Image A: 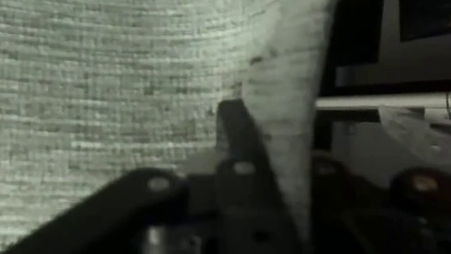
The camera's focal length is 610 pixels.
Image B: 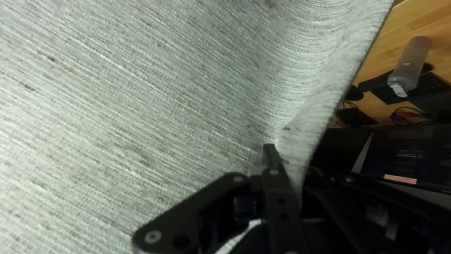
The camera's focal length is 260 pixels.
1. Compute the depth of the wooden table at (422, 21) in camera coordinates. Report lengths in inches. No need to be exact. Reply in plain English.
Roughly 37in.
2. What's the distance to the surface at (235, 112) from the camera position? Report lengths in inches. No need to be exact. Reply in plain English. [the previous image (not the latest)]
6in.
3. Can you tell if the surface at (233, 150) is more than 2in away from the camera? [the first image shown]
yes
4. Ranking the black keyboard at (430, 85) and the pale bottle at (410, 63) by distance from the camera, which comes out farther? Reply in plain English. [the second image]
The black keyboard, by depth.
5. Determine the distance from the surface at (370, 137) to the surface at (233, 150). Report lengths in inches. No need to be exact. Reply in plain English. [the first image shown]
~82in
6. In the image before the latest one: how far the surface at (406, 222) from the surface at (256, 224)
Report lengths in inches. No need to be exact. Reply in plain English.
The distance is about 1in.
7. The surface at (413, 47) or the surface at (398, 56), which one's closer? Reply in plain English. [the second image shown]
Should be the surface at (413, 47).
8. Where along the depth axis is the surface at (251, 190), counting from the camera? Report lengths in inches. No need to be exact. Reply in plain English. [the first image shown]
Looks like 5in.
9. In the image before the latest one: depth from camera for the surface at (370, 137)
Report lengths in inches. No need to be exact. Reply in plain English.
Somewhere near 85in.
